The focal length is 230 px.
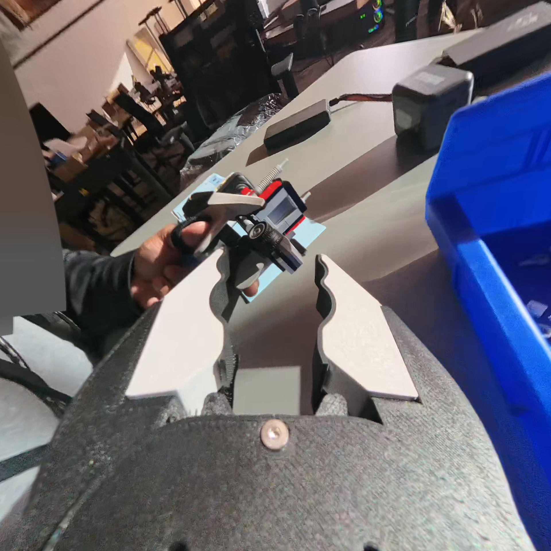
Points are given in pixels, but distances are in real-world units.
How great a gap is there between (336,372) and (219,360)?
0.116 ft

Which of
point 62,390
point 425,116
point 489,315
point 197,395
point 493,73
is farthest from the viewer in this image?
point 493,73

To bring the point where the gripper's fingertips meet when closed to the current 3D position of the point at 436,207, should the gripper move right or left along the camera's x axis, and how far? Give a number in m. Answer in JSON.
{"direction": "right", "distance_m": 0.117}

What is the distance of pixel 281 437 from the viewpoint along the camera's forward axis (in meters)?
0.052

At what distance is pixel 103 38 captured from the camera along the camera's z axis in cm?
455.9

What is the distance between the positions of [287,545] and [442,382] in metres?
0.056

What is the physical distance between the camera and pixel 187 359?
0.070m

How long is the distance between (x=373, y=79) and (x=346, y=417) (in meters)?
0.572

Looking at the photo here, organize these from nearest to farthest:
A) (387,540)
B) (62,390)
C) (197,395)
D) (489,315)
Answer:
(387,540)
(197,395)
(489,315)
(62,390)

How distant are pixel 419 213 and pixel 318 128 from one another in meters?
0.286

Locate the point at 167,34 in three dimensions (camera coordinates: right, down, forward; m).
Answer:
(-0.502, -1.119, 1.075)

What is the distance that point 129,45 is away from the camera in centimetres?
479.3

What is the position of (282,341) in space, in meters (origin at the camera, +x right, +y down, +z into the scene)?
(0.007, 0.062, 0.219)

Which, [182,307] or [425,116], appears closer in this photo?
[182,307]

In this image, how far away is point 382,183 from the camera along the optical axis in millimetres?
273

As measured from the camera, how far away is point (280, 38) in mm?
1119

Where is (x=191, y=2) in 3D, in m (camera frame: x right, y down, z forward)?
(-1.758, -5.726, 4.842)

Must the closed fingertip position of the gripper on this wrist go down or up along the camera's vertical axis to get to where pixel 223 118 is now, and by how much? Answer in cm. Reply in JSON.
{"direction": "up", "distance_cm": 83.1}

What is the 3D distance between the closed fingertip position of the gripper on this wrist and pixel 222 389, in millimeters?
119

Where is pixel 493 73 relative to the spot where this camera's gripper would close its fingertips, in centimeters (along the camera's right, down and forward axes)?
(27.2, -23.6, 13.4)

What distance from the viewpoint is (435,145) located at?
0.842 ft

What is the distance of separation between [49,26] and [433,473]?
726.7 centimetres

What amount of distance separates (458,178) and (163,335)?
200 mm

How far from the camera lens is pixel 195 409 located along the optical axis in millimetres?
67

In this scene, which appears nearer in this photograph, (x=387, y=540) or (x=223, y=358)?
(x=387, y=540)

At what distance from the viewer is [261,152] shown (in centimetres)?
47.5

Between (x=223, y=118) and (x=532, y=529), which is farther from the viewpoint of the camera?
(x=223, y=118)
